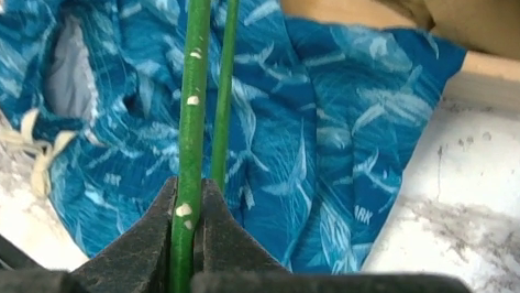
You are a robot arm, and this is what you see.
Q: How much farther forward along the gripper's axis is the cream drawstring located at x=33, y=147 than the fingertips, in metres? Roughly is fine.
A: 0.20
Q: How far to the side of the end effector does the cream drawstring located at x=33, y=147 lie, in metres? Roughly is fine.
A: 0.16 to the left
